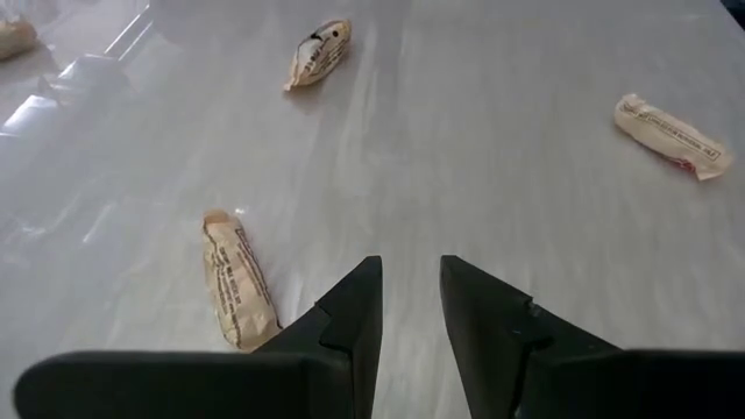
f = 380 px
(1) In terms of the image's left and right, which way does the tan candy wrapper at pixel column 666, row 134 go to reach the pale wrapper at pixel column 21, row 30?
Solution: Left.
(2) Which way along the image's horizontal axis does the pale tan candy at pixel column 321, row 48 need to go to meet the pale wrapper at pixel column 21, row 30? Reply with left or right.
Solution: Left.
(3) To drag the pale tan candy across to the tan candy wrapper at pixel column 666, row 134, does it go up or down in the image?
Solution: Down.
(4) in the picture, is the tan candy wrapper at pixel column 666, row 134 down or up relative to the pale wrapper at pixel column 21, row 30?
Solution: Down.
